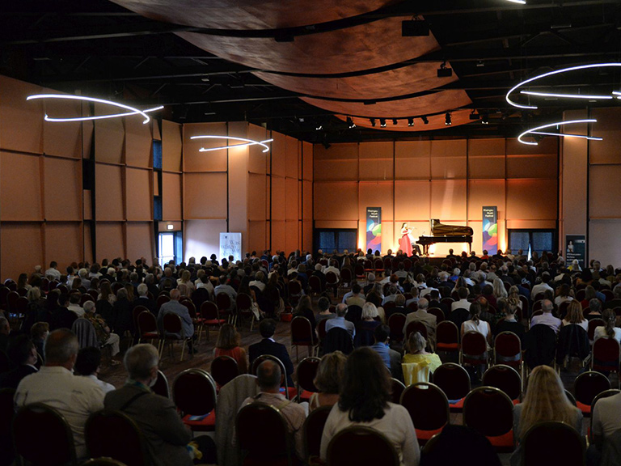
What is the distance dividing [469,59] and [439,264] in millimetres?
11126

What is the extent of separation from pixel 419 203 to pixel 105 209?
53.8 feet

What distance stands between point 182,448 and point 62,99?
49.6ft

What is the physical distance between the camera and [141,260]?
50.9 ft

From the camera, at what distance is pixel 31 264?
49.1 feet

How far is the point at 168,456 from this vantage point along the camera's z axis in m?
3.31

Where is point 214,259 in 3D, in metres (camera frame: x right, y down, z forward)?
(-2.91, 0.80, 16.33)

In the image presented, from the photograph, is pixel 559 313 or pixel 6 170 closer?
pixel 559 313

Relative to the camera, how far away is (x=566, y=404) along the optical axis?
3.49 m

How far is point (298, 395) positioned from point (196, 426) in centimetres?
122

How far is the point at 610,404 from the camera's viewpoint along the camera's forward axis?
3.78 meters

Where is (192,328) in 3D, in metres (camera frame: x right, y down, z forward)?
(-2.03, 1.65, 9.26)

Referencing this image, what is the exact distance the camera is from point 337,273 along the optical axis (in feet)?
53.5

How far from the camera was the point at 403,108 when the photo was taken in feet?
61.8

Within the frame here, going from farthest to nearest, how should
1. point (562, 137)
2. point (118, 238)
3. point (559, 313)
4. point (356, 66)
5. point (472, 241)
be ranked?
point (472, 241), point (562, 137), point (118, 238), point (356, 66), point (559, 313)

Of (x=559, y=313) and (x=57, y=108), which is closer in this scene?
(x=559, y=313)

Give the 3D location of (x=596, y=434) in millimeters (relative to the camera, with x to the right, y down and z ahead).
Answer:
(2021, 1421, 3797)

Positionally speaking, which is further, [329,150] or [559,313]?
[329,150]

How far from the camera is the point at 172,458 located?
331 cm

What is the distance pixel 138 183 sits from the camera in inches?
767

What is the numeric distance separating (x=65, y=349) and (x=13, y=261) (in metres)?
12.3

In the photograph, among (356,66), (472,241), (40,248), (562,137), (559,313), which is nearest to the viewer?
(559,313)

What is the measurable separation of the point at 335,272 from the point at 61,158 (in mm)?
8867
